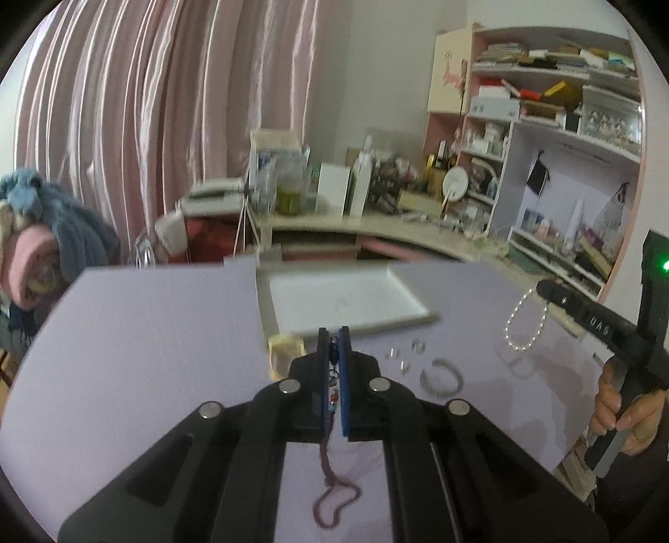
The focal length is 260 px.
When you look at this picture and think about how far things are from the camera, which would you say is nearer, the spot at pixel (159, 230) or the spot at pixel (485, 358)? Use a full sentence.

Comparing the spot at pixel (159, 230) with the spot at pixel (485, 358), the nearer to the camera is the spot at pixel (485, 358).

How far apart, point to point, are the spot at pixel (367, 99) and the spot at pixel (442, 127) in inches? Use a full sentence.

In the real scene, the spot at pixel (367, 99) and the spot at pixel (442, 127) are separated by 19.3 inches, point to point.

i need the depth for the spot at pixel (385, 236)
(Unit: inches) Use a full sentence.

The distance from the camera to the spot at pixel (385, 236) is 37.7 inches.

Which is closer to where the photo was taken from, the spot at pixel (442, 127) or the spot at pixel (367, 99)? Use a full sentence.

Looking at the spot at pixel (442, 127) and the spot at pixel (367, 99), what sits nearer the lens is the spot at pixel (367, 99).

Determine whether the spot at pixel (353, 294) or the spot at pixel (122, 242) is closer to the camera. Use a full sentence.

For the spot at pixel (353, 294) versus the spot at pixel (122, 242), closer to the camera is the spot at pixel (353, 294).

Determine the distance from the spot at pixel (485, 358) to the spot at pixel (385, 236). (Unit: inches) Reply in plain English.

Straight-line distance, the spot at pixel (485, 358) to the spot at pixel (385, 236): 25.8 inches.

